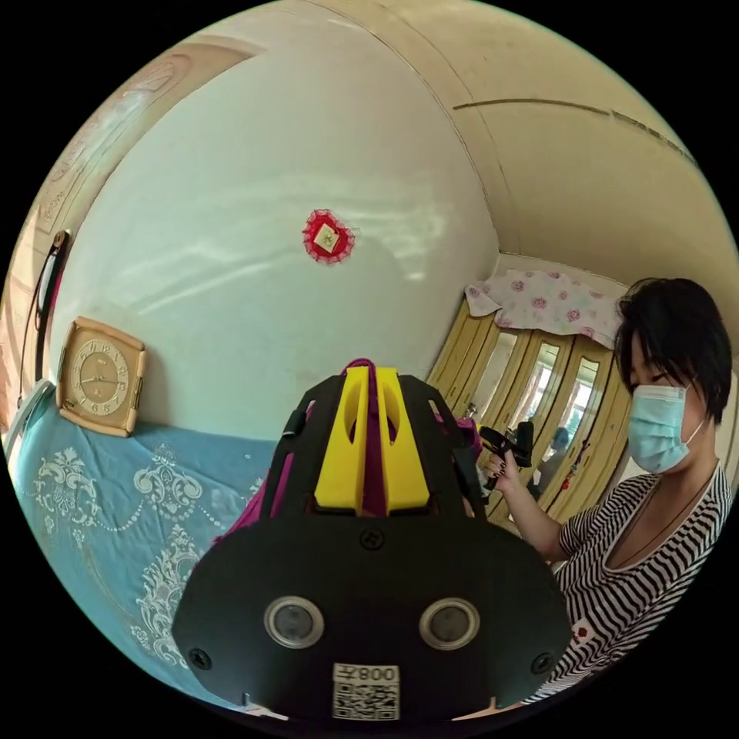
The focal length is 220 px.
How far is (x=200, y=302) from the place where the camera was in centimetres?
84.5

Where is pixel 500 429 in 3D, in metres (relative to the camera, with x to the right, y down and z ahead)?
(1.408, 0.565, 2.084)

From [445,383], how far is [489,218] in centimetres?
266.8

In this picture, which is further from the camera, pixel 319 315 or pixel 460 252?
pixel 460 252

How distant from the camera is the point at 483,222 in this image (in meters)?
2.406

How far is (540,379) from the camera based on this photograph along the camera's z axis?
199.2cm

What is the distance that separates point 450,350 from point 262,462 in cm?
234.9

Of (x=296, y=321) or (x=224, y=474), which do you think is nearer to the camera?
(x=224, y=474)

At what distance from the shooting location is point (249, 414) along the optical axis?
127.3 cm

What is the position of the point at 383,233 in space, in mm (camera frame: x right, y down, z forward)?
(91, -1092, 1443)

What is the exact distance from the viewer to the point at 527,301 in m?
2.105

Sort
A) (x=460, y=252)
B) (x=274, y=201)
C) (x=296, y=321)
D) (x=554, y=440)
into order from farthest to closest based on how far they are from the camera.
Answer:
1. (x=460, y=252)
2. (x=554, y=440)
3. (x=296, y=321)
4. (x=274, y=201)

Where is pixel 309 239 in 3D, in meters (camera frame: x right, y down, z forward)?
(-0.368, -0.819, 1.106)

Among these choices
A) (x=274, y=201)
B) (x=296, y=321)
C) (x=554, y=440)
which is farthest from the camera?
(x=554, y=440)

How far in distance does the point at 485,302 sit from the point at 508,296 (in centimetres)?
31.2

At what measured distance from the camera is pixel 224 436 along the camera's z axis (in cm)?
116.6

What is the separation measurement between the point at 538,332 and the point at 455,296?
43.82 inches

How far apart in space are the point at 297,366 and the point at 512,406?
7.202ft

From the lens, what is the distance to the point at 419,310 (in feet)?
6.889

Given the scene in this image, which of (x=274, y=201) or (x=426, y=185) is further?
(x=426, y=185)

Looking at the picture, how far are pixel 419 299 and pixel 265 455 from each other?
1896 millimetres

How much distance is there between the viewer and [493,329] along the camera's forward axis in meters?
2.327

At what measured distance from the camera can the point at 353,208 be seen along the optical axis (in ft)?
3.914
